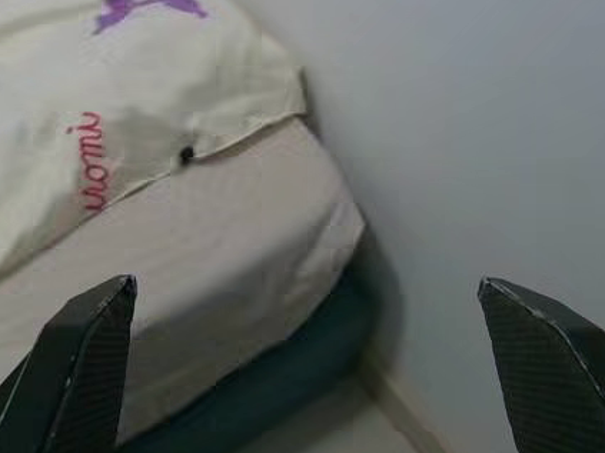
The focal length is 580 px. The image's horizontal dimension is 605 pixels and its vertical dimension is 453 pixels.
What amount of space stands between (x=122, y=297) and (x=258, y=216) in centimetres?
45.4

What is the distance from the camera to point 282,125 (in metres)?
0.626

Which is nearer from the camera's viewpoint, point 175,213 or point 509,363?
point 509,363

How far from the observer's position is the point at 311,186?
1.926ft

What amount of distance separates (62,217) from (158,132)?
12.1cm

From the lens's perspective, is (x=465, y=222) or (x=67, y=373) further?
(x=465, y=222)

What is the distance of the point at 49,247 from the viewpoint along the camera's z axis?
494 mm

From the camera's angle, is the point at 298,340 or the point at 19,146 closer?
the point at 19,146

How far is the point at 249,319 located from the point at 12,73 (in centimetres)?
33.5

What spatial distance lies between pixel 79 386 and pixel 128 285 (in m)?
0.031

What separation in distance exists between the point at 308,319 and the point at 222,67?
301 millimetres

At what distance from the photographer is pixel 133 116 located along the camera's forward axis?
1.763 feet

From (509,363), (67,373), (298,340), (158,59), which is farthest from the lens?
(298,340)

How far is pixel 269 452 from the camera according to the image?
80.6cm

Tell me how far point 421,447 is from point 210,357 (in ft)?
1.299

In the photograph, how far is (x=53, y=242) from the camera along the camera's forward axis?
0.497 metres

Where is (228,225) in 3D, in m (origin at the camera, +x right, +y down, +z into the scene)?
(-0.070, -0.001, 0.541)

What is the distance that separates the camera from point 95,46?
57.3 centimetres

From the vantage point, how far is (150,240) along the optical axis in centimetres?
51.6

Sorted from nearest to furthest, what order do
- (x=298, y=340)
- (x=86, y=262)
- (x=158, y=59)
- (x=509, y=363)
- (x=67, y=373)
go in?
1. (x=67, y=373)
2. (x=509, y=363)
3. (x=86, y=262)
4. (x=158, y=59)
5. (x=298, y=340)

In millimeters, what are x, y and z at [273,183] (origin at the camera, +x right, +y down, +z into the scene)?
(-29, -42, 581)

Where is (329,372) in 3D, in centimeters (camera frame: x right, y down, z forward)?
(3.6, 20.1, 80.2)

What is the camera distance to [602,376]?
0.266 ft
